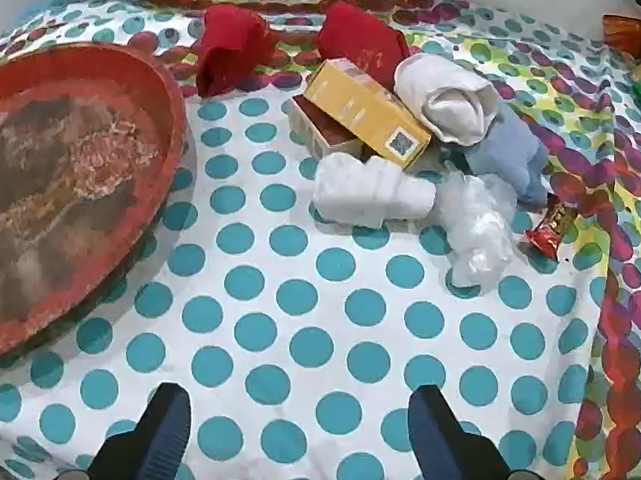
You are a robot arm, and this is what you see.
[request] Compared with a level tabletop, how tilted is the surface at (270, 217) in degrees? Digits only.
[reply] 0
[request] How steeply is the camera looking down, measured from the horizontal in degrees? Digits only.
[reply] 56
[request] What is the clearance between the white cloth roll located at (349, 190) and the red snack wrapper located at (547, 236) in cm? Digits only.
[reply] 7.0
